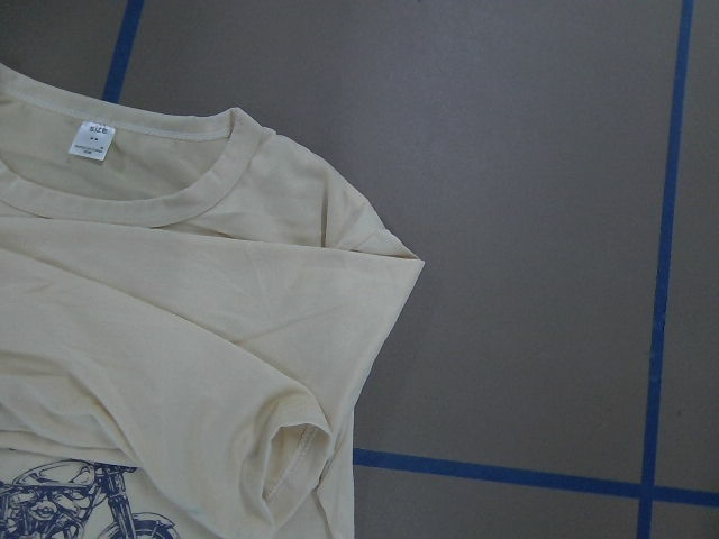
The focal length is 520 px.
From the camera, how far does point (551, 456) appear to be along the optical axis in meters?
0.348

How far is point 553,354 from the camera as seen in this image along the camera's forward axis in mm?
358

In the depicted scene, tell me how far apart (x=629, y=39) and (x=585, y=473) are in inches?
12.73

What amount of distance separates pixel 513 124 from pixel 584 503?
0.265 m

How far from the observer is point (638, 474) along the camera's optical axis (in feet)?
1.171

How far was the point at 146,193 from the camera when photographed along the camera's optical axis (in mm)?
327

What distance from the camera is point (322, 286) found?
0.337 metres

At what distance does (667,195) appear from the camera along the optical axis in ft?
1.275

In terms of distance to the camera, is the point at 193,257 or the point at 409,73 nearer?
the point at 193,257

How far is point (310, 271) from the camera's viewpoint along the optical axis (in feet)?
1.107

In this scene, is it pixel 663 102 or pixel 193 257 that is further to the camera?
pixel 663 102

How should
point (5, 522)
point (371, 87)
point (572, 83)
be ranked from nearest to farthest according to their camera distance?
point (5, 522), point (371, 87), point (572, 83)

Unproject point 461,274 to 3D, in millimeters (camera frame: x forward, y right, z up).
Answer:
(355, 69, -1)

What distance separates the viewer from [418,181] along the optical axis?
358 millimetres

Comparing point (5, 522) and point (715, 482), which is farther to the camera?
point (715, 482)

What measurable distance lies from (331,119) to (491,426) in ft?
0.756

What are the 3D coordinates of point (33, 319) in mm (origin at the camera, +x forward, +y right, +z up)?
(307, -193, -28)

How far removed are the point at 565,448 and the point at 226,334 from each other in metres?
0.237

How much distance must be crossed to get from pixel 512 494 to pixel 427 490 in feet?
0.190

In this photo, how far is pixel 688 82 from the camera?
40.5 centimetres

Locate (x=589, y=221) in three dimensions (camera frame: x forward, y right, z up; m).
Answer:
(0.375, 0.164, 0.037)

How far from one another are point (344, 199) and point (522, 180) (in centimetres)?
12.9

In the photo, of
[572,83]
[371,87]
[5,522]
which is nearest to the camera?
[5,522]
